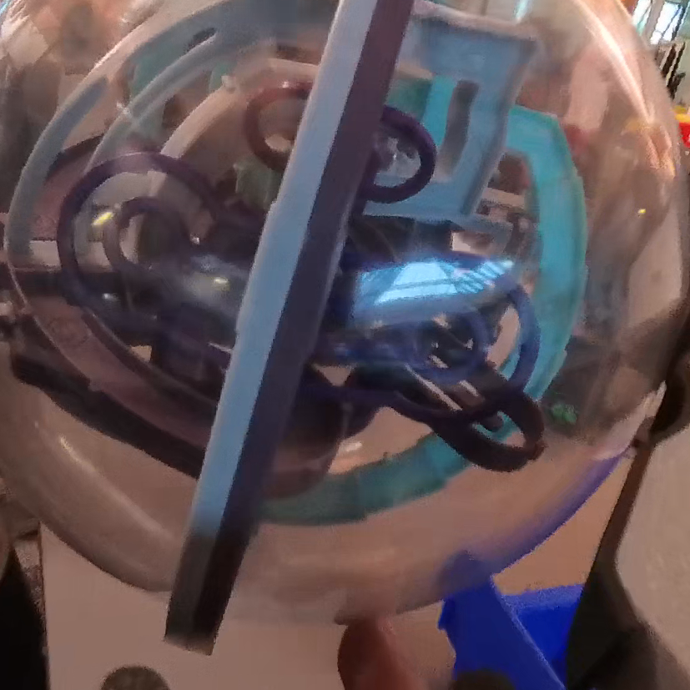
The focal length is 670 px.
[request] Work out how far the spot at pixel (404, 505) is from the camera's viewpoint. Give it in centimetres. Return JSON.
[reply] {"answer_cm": 10.2}
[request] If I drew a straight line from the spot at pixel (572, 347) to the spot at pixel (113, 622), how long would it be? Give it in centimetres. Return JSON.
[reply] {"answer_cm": 39.5}
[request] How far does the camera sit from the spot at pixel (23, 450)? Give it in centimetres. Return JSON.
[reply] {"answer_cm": 10.4}
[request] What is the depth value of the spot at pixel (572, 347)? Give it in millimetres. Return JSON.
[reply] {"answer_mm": 104}
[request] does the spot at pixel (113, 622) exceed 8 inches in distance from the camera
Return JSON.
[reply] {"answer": true}
